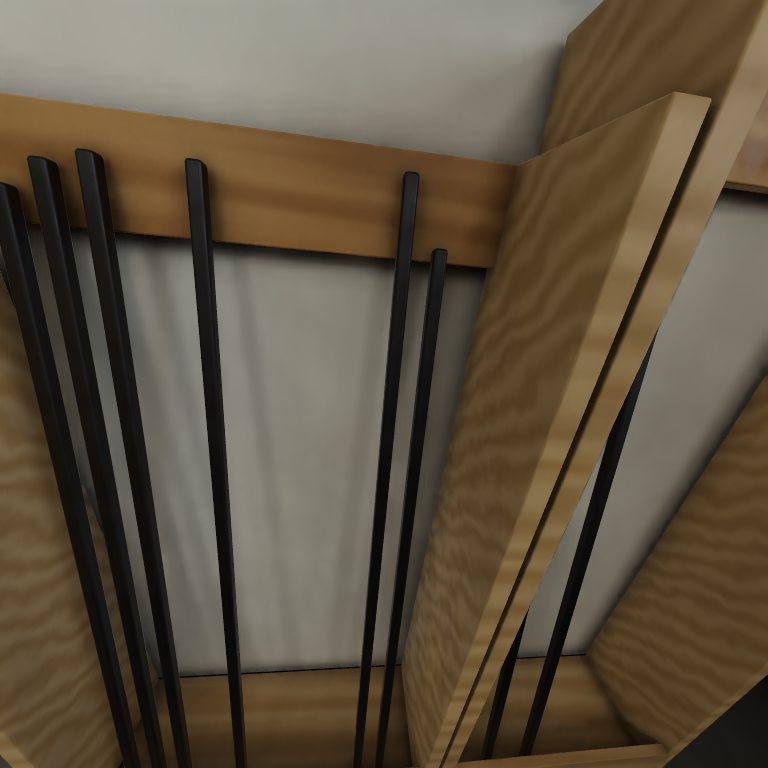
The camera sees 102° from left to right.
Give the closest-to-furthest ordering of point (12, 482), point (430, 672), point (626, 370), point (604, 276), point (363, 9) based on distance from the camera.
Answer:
point (604, 276)
point (626, 370)
point (363, 9)
point (12, 482)
point (430, 672)

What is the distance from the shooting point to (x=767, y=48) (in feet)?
0.513

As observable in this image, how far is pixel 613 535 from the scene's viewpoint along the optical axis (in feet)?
2.024

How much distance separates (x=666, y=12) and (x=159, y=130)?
391 mm

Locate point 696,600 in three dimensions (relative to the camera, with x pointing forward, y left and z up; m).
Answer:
(0.553, -0.558, -0.387)

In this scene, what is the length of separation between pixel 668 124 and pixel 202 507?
65.2 centimetres

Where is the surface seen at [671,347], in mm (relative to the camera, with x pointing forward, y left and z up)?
(451, -419, 53)

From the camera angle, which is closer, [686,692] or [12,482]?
[12,482]

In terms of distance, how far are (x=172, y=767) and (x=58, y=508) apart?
1.835 feet

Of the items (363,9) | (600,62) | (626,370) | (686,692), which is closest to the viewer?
(626,370)

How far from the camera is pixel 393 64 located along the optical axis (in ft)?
0.974

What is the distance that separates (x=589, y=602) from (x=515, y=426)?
0.709 metres

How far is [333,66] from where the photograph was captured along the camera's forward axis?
294 mm

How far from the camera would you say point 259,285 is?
1.209ft

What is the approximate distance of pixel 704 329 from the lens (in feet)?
1.455

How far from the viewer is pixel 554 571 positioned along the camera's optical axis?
0.649 m

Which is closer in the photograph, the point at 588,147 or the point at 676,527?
the point at 588,147

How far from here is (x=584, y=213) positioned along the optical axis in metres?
0.219

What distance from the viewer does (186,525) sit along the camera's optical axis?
1.681ft

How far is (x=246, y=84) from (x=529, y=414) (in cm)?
40.5

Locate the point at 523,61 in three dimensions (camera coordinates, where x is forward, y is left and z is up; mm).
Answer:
(304, -137, 317)

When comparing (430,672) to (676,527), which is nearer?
(430,672)

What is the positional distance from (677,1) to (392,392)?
0.342 meters
